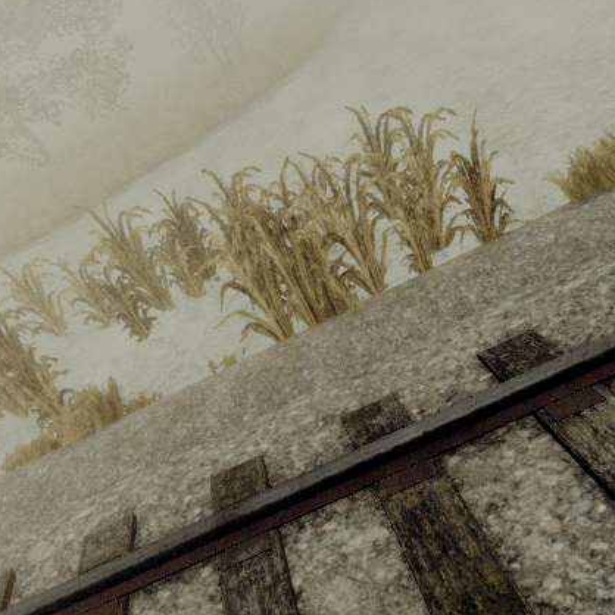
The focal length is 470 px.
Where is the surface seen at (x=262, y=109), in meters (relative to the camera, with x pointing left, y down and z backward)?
(1.56, -6.58, -15.63)

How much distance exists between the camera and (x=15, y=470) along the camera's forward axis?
15.1 ft

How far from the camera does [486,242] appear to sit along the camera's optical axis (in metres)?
4.96

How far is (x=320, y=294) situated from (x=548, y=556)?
3033mm

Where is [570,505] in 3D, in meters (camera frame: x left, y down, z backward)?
(-1.24, 0.95, -2.37)

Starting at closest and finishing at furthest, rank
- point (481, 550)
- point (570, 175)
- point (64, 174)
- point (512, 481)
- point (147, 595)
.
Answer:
point (481, 550) < point (512, 481) < point (147, 595) < point (570, 175) < point (64, 174)

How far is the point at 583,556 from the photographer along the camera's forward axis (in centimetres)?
219

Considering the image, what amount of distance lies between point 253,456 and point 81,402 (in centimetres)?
235

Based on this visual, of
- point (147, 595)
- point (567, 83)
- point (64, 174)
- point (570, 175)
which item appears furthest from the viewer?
point (64, 174)

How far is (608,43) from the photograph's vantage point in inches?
358

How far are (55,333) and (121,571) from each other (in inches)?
244

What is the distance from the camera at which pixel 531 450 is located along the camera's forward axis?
2641 millimetres

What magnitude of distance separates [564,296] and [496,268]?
30.1 inches

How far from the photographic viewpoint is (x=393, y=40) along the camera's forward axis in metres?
16.1

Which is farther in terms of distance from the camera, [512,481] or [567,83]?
[567,83]

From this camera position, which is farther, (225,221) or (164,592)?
(225,221)

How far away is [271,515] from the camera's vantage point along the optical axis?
2761 mm

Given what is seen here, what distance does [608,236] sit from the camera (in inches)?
156

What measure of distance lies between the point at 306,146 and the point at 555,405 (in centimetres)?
959

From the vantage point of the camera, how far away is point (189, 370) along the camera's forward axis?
597cm

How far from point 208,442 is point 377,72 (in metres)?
13.0

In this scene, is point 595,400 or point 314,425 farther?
point 314,425

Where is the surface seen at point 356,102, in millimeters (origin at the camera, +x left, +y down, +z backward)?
(-1201, -5273, -12322)
